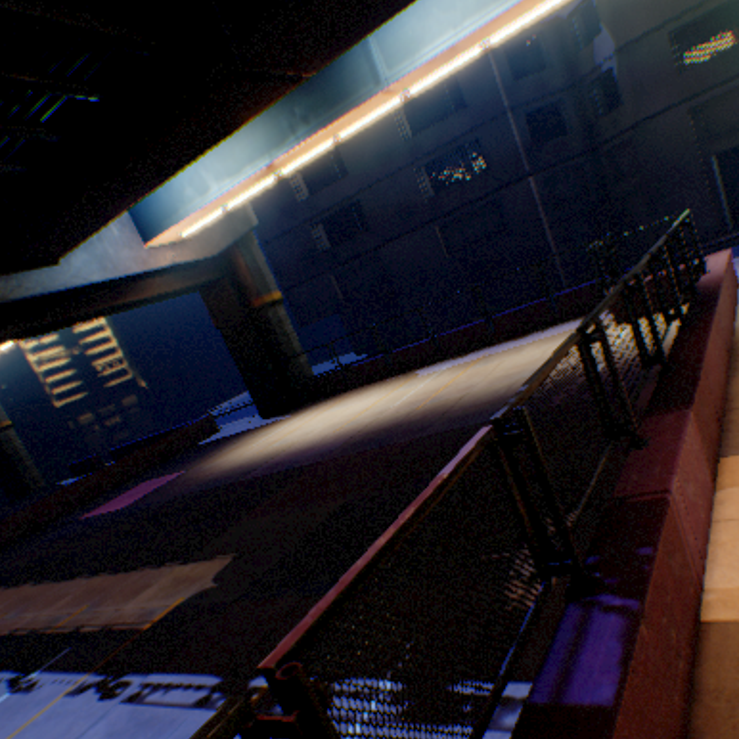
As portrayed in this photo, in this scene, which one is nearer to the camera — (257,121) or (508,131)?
(257,121)

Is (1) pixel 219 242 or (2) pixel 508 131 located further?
(2) pixel 508 131

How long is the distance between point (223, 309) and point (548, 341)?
14911 millimetres

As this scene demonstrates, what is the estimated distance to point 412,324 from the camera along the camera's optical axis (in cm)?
3595

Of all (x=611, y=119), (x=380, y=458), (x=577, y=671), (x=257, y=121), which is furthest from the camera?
(x=611, y=119)

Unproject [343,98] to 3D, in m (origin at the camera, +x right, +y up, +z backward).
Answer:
(-0.60, 6.83, -16.95)

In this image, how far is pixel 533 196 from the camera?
30.5 meters

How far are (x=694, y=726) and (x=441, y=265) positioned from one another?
3150 centimetres

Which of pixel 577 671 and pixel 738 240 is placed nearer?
pixel 577 671

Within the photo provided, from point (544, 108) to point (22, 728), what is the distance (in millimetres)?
31266

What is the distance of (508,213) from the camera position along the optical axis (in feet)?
103

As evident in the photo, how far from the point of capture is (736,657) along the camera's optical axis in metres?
3.85

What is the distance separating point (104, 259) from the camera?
20.9 m

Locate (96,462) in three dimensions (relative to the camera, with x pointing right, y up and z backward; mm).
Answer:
(-16373, -5849, -37747)

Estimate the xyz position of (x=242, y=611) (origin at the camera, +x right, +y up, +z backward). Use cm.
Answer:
(-173, -334, -814)

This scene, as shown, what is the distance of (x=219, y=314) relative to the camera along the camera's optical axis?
2770 centimetres

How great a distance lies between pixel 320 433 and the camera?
19.0 m

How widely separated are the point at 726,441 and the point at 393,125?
2926 centimetres

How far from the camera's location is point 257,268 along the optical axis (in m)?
27.1

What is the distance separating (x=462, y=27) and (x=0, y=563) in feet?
66.6

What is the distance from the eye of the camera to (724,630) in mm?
4134

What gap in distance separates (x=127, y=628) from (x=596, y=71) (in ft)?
96.9

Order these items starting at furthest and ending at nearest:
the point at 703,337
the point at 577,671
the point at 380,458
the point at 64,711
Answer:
the point at 380,458
the point at 703,337
the point at 64,711
the point at 577,671
